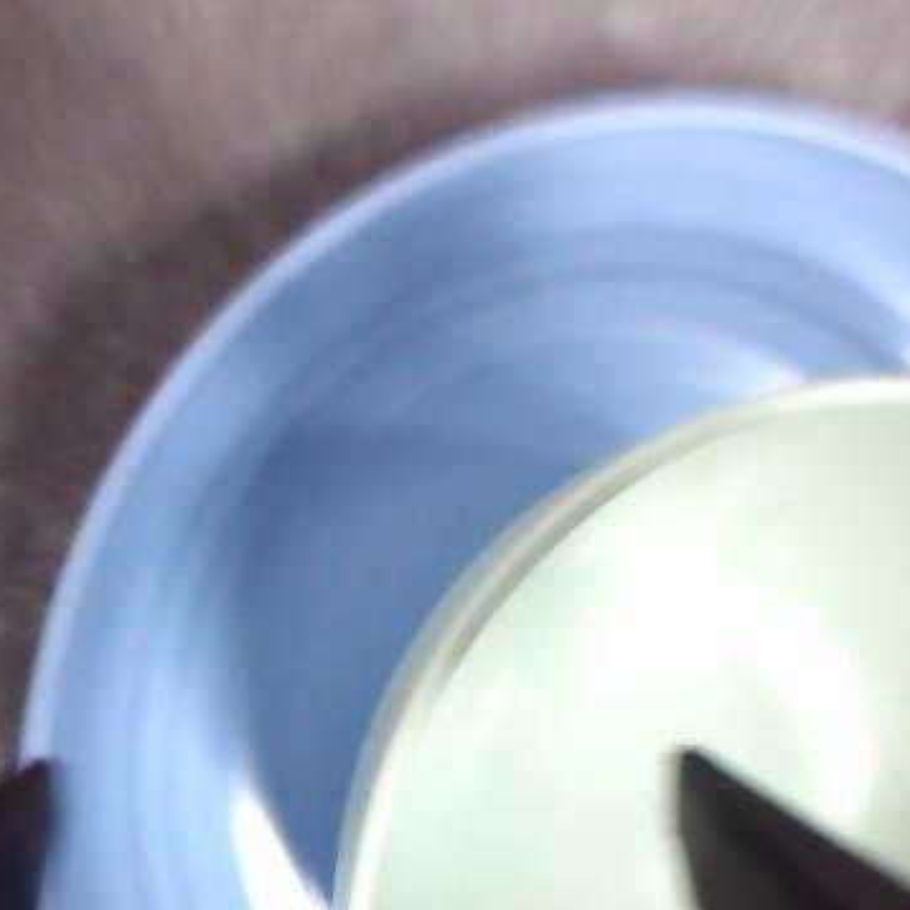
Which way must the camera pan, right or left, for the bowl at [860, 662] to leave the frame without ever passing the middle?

left

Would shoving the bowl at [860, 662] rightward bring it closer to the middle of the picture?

no

